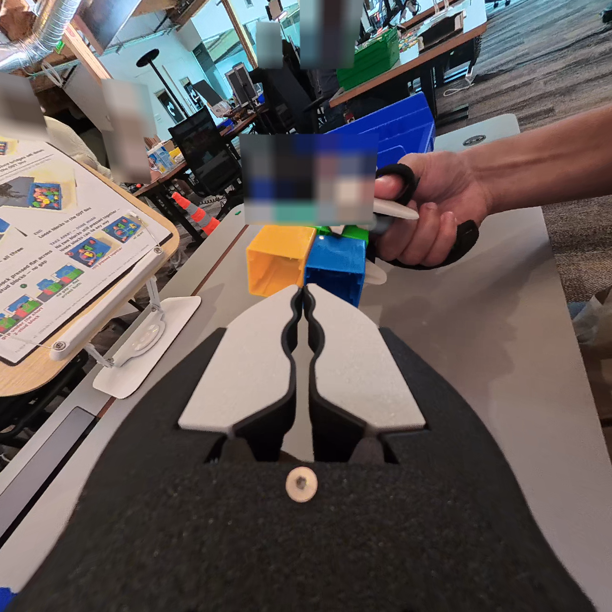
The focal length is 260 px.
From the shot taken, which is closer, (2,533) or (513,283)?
(513,283)

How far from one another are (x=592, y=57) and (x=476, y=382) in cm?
320.2

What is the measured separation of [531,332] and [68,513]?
0.549 metres

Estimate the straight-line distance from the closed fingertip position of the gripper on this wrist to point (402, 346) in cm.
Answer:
6.9

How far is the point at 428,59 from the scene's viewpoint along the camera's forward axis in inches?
47.02

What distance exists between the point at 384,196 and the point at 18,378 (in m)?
0.458

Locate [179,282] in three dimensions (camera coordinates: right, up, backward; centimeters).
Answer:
(-32.2, 6.0, -65.2)

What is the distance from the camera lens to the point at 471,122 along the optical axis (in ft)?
6.783

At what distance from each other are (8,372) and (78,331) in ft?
0.265

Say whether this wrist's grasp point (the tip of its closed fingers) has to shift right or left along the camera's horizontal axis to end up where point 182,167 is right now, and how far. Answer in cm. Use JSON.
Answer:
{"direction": "left", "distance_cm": 117.9}

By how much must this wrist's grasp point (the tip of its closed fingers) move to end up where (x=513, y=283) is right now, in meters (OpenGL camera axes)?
(0.208, 0.013, -0.113)

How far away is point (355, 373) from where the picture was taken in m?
0.077

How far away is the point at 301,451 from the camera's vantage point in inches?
9.52

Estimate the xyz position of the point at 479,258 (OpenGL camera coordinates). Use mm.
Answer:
(199, 55, -294)

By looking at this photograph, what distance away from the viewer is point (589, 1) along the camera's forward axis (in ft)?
8.557

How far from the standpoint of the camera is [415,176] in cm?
20.5

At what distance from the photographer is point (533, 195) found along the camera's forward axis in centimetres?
23.5

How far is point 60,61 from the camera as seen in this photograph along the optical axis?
4.643 m

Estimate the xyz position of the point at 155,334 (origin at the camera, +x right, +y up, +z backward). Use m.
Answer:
(-0.293, -0.056, -0.501)

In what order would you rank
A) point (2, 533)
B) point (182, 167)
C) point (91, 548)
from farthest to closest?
1. point (182, 167)
2. point (2, 533)
3. point (91, 548)

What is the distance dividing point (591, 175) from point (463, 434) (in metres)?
0.299

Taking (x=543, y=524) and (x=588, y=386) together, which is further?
(x=588, y=386)

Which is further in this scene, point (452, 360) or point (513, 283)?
point (513, 283)

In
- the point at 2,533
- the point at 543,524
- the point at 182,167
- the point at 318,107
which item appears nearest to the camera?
the point at 543,524

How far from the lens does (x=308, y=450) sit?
0.239 meters

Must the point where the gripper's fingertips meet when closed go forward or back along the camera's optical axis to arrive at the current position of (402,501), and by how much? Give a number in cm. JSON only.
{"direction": "back", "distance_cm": 9.6}

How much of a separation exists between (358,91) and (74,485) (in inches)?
72.34
